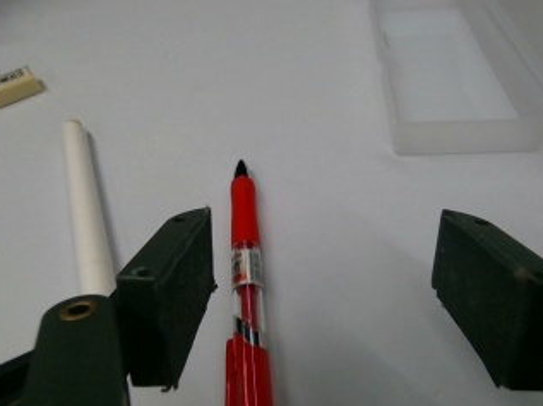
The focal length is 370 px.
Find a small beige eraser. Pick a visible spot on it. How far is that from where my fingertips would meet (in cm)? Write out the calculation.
Where the fingertips would meet: pixel (316, 227), depth ≈ 11.2 cm
Small beige eraser: pixel (12, 88), depth ≈ 26.0 cm
Forward = object depth - fingertip depth = 26.0 - 11.2 = 14.8 cm
Right of the fingertips ≈ -20.2 cm
Down from the fingertips ≈ -8.9 cm
Straight-line distance = √(forward² + right² + down²) = √(14.8² + (-20.2)² + (-8.9)²) = 26.6 cm
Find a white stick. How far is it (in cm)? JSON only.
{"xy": [86, 206], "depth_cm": 17.3}
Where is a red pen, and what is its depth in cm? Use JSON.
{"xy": [245, 257], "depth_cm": 14.4}
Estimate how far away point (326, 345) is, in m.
0.127
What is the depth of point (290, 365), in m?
0.124
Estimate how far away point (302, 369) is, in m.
0.122
